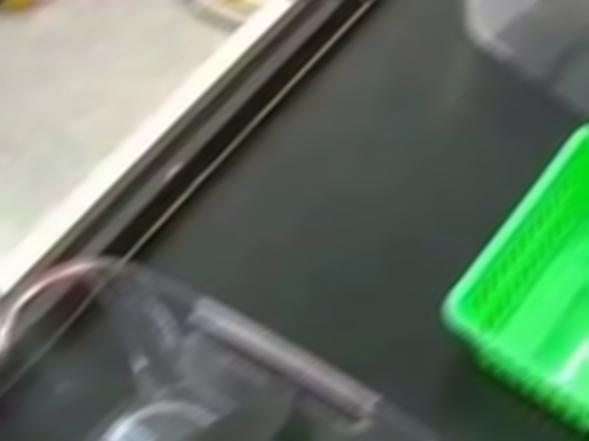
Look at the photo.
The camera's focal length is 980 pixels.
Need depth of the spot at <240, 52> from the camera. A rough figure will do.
51cm.

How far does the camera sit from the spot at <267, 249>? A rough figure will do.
47cm.

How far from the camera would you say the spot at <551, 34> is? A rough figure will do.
45cm.

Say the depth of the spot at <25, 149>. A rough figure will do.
157cm.

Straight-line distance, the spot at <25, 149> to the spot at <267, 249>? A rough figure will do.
117cm.

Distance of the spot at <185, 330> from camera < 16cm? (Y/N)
N.

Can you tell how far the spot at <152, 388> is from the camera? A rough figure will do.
44cm.

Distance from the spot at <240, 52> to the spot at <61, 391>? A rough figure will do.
18cm.

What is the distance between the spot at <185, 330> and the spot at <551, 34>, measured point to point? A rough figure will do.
21cm.

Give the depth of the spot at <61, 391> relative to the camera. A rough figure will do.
45cm.

